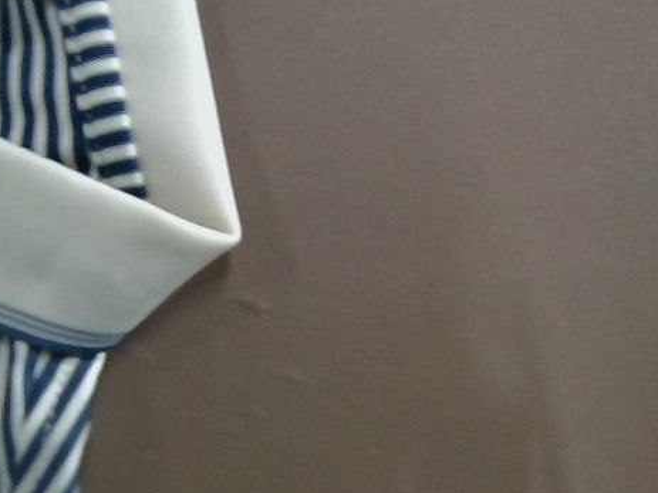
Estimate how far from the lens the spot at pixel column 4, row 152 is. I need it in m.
0.152 metres
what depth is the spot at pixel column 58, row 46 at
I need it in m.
0.156 metres
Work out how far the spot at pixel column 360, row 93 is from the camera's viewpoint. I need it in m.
0.171 metres
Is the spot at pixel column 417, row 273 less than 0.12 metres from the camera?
no
